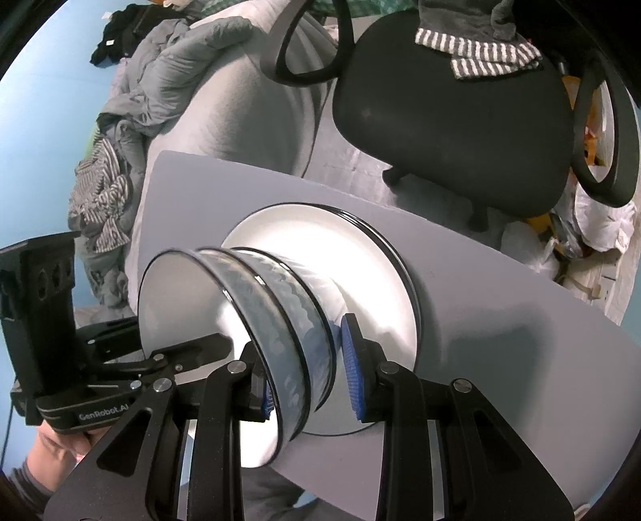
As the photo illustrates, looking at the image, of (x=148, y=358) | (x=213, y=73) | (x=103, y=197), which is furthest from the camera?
(x=103, y=197)

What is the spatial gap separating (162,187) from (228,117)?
456mm

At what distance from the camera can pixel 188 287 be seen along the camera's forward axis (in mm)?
137

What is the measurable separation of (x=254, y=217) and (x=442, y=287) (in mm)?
142

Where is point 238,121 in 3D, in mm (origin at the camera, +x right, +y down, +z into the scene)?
(-229, -442, 669)

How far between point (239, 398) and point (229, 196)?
22.3cm

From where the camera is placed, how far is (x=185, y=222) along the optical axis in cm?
29.6

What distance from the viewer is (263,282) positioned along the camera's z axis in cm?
9.6

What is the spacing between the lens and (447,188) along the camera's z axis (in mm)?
367

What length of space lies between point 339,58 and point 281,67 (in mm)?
172

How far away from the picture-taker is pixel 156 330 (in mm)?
131

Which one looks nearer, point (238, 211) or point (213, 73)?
point (238, 211)

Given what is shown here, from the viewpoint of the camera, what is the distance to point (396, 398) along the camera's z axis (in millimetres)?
65

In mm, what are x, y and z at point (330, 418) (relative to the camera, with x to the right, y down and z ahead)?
(14, 112, 149)

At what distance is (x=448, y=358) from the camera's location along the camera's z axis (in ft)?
0.512

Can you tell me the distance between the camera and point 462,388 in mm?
64

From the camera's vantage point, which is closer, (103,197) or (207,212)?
(207,212)
